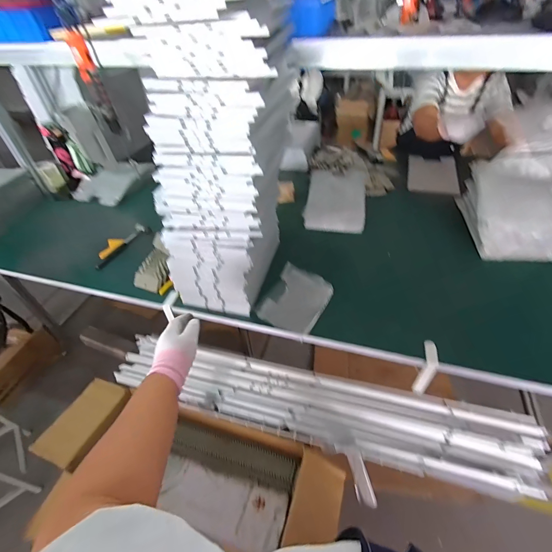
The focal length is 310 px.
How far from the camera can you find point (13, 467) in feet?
3.598

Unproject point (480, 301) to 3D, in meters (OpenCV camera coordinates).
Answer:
(0.627, 0.079, 0.947)

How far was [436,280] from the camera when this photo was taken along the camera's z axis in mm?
1018

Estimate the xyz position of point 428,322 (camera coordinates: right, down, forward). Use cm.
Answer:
(51.4, 15.7, 104.0)

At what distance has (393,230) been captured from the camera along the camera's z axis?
1104 mm

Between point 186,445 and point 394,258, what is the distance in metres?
0.891

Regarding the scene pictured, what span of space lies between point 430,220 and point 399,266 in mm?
194

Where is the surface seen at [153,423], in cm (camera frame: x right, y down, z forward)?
(-15.4, 18.5, 38.8)

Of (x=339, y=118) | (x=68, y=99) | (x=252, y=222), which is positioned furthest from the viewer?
(x=339, y=118)

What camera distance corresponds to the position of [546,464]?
1.200 metres

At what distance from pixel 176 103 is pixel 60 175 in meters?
1.129

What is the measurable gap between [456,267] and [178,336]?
2.908 feet

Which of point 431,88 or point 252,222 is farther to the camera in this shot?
point 431,88

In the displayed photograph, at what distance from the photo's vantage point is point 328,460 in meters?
0.776

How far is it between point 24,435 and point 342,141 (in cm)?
268.9

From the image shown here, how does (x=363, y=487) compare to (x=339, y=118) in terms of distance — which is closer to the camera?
(x=363, y=487)

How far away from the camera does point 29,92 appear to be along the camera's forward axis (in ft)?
4.348

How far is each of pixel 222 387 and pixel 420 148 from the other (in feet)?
4.513

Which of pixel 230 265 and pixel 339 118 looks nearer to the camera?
pixel 230 265

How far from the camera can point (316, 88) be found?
8.158 feet

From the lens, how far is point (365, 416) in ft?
2.577

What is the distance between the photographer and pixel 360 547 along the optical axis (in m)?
0.262

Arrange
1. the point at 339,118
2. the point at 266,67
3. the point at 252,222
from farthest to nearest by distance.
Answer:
1. the point at 339,118
2. the point at 252,222
3. the point at 266,67
